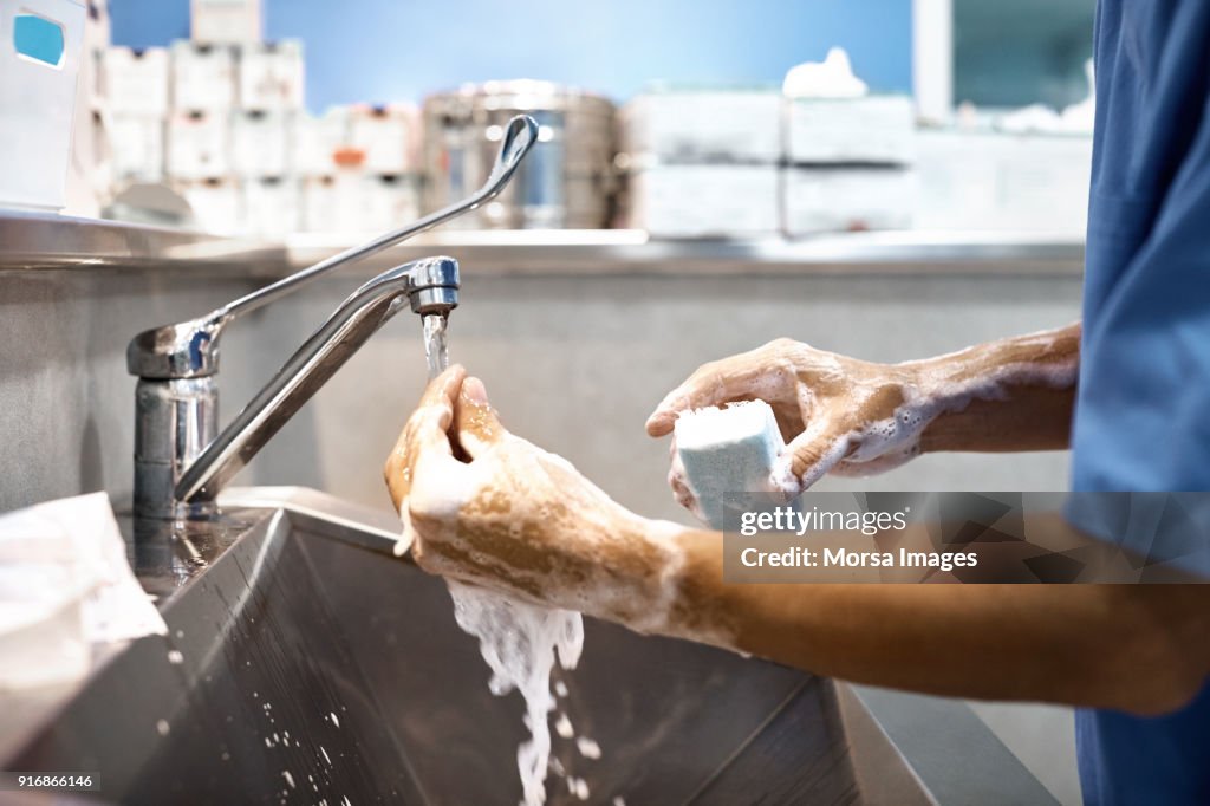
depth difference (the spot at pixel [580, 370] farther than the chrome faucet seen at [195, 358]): 15.2 inches
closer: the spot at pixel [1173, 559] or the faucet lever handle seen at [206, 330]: the spot at pixel [1173, 559]
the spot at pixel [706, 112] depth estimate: 45.9 inches
